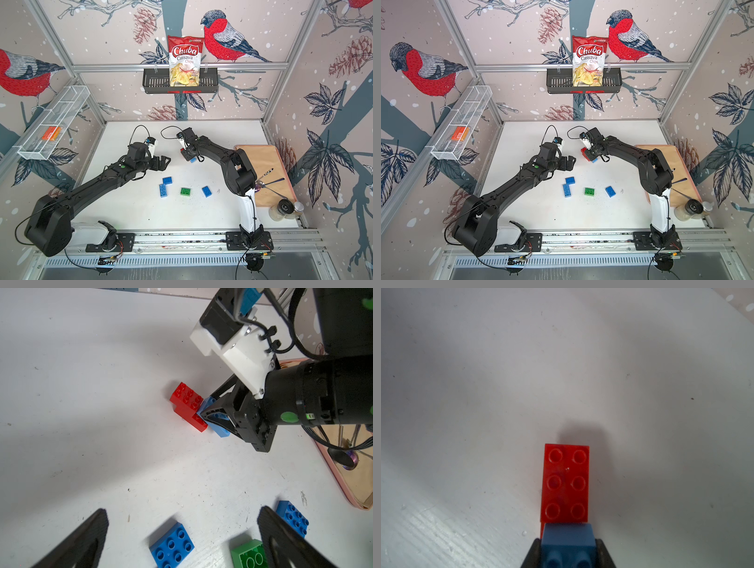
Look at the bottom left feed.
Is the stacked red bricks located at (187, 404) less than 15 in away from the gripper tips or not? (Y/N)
Y.
